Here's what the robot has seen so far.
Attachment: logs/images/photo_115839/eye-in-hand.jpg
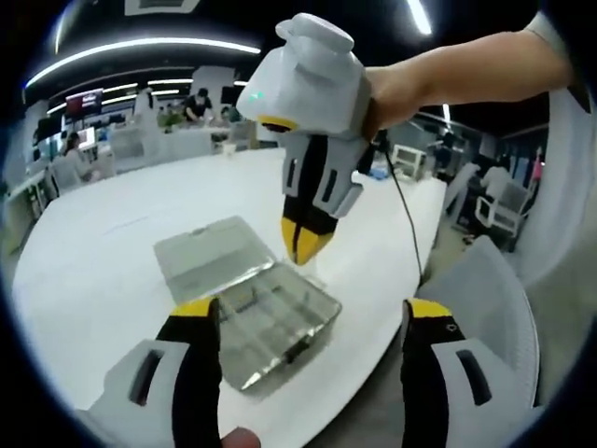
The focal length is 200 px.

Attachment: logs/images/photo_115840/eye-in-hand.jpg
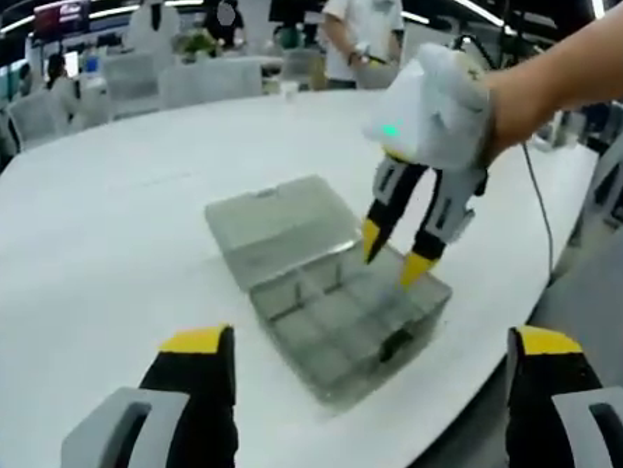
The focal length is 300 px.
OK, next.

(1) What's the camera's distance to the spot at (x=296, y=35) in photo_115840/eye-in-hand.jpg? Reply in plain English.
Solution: 3043 millimetres from the camera.
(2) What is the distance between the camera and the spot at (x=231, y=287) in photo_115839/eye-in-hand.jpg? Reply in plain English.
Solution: Approximately 230 millimetres.
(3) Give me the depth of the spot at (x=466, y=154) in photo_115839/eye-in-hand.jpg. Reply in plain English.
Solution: Looks like 3146 millimetres.
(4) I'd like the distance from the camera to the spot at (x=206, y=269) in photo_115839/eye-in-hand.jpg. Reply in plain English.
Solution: 252 millimetres, roughly.
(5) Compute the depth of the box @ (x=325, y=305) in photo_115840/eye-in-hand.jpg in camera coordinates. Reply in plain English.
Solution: 314 millimetres from the camera.
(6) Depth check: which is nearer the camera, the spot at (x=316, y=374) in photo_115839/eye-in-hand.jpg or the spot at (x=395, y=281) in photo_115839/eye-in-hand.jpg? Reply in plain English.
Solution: The closer one is the spot at (x=316, y=374) in photo_115839/eye-in-hand.jpg.
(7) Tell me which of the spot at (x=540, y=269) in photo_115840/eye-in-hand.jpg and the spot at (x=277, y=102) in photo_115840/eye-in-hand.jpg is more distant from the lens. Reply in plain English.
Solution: The spot at (x=277, y=102) in photo_115840/eye-in-hand.jpg is the more distant one.
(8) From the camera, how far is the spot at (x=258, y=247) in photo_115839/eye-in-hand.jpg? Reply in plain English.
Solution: I'd estimate 311 millimetres.
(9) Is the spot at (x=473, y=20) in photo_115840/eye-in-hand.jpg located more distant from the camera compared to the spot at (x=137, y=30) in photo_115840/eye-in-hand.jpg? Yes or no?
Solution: yes
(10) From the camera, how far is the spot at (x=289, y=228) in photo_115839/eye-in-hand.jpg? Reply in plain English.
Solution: Somewhere near 189 millimetres.
